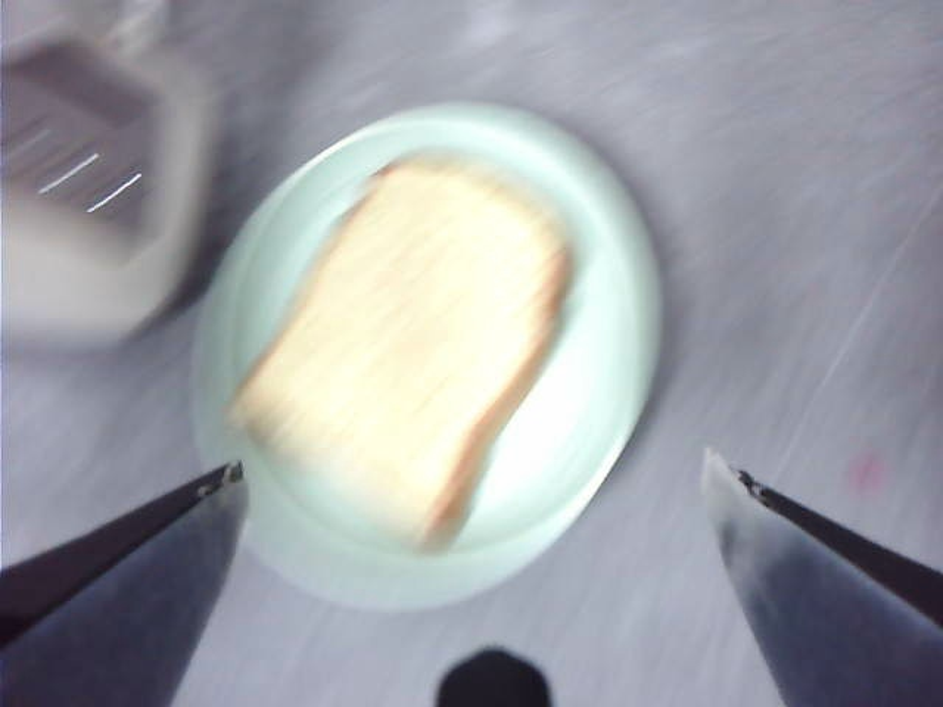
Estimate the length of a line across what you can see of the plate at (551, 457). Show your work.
True size ≈ 22.8 cm
Opposite edges: (278, 571), (568, 136)
Size in pixels = √((568 - 278)² + (571 - 136)²) = 523 px
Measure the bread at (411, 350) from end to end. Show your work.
True size ≈ 14.8 cm
Opposite edges: (334, 482), (510, 185)
Size in pixels = √((510 - 334)² + (482 - 185)²) = 345 px
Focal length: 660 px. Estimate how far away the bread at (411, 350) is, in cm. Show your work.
Depth = focal length · true size / size in pixels = 660 · 14.8 / 345 = 28.3 cm
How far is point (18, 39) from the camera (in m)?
0.234
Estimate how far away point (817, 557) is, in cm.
9.8
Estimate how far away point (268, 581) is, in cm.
30.1
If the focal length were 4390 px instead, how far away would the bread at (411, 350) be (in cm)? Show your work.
Depth = focal length · true size / size in pixels = 4390 · 14.8 / 345 = 188.3 cm
